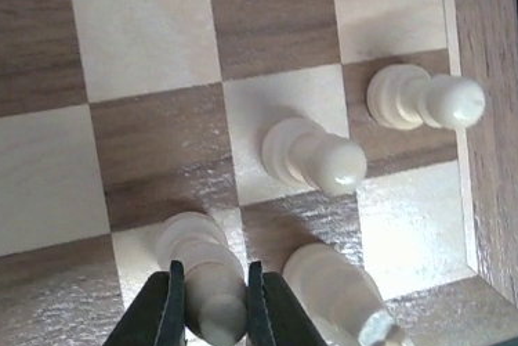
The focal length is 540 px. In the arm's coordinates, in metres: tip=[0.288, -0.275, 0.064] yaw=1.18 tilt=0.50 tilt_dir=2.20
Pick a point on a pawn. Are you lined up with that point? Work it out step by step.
Pawn: pixel (408, 98)
Going straight down, the gripper lands at: (218, 300)
Gap right in the image ≈ 0.049 m
Gap up in the image ≈ 0.035 m
Image right, in the arm's axes = (cos(yaw), sin(yaw)) = (cos(1.18), sin(1.18)) = (0.381, 0.925)
Image up, in the arm's axes = (-sin(yaw), cos(yaw)) = (-0.925, 0.381)
Move = gap right * image right + gap up * image up = 0.049 * (0.381, 0.925) + 0.035 * (-0.925, 0.381) = (-0.014, 0.059) m
New position = tip + move = (0.288, -0.275) + (-0.014, 0.059) = (0.274, -0.216) m
Distance to move = sqrt((-0.014)^2 + 0.059^2) = 0.061 m
Lined up (within 0.02 m)? 0.061 >= 0.02, so no
